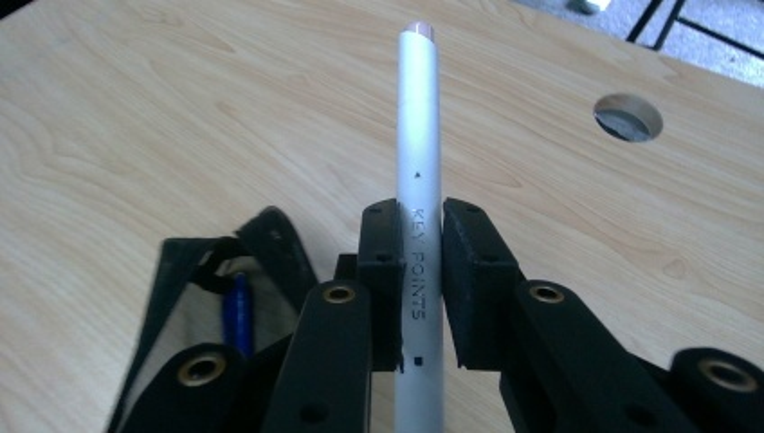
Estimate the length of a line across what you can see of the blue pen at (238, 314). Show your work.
Physical size ~ 1.8 cm
Endpoints: (222, 314), (253, 314)
Apparent size = 253 - 222 = 31 px
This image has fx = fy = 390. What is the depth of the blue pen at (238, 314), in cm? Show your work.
Depth = focal length * physical size / apparent size = 390 * 1.8 / 31 = 22.6 cm
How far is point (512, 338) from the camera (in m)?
0.07
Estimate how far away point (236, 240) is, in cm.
21.3
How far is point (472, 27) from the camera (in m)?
0.35
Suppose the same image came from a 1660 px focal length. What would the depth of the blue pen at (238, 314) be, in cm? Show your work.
Depth = focal length * physical size / apparent size = 1660 * 1.8 / 31 = 96.4 cm
